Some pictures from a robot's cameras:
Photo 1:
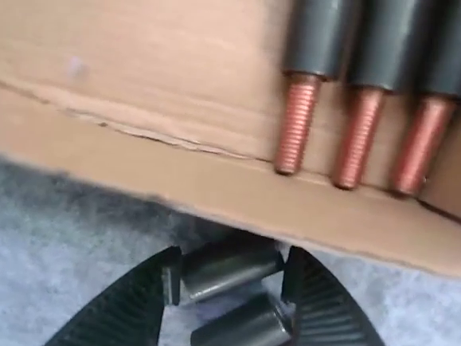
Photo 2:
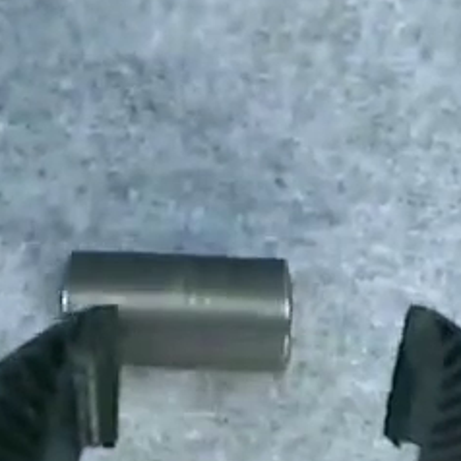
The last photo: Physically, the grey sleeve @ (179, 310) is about 3.6 centimeters in length.
